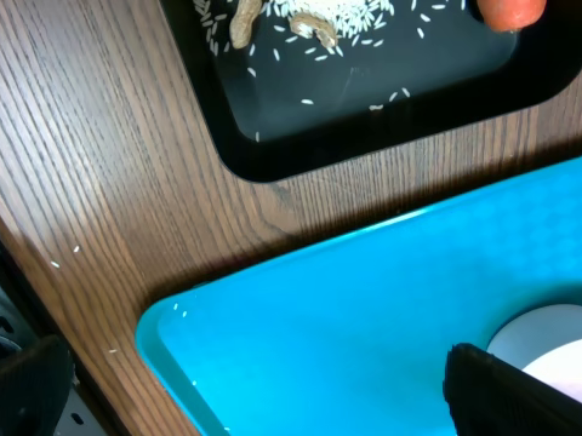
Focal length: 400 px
Prompt: In image terms, is the teal tray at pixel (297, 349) left of the end effector? Return a boolean.
Response: False

